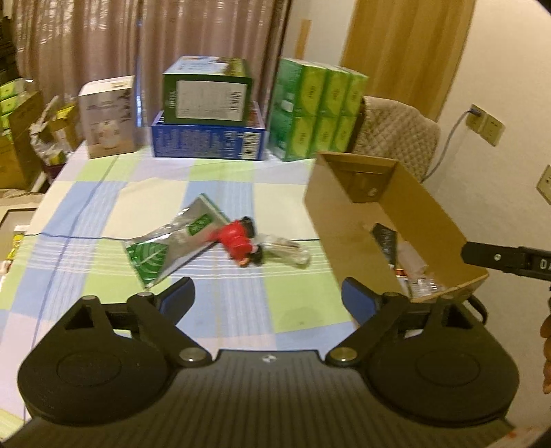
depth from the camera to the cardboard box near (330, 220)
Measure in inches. Approximately 17.2 in.
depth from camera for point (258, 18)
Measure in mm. The camera is 1100 mm from point (258, 18).
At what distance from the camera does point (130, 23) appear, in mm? 945 mm, roughly.
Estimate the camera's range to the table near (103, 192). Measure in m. Roughly 0.468 m.
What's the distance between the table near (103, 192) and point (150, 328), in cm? approx 51.8 cm
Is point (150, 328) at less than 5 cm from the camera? no
